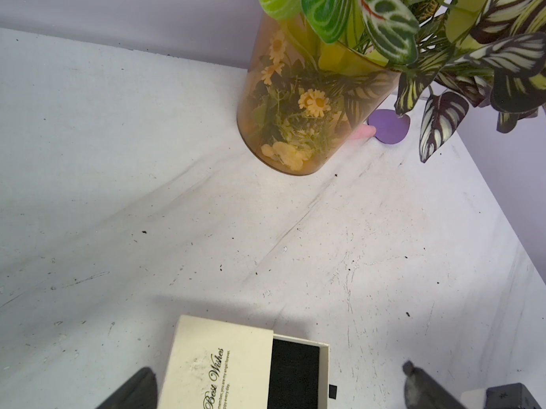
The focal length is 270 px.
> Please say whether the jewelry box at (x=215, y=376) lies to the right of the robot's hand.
nope
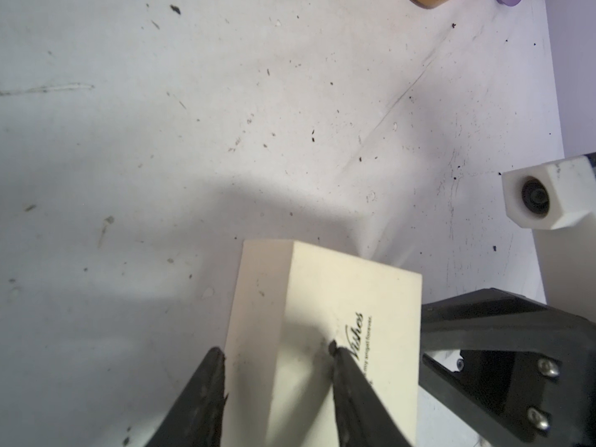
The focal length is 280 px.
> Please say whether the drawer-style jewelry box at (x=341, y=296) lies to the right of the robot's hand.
yep
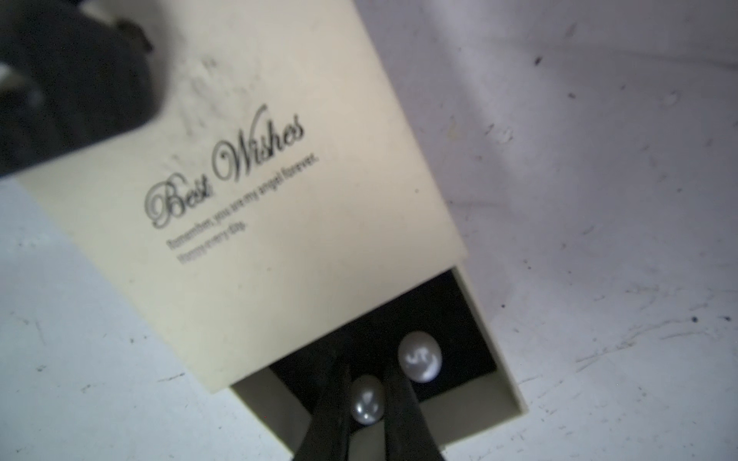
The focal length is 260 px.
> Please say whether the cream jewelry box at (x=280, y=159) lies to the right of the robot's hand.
nope
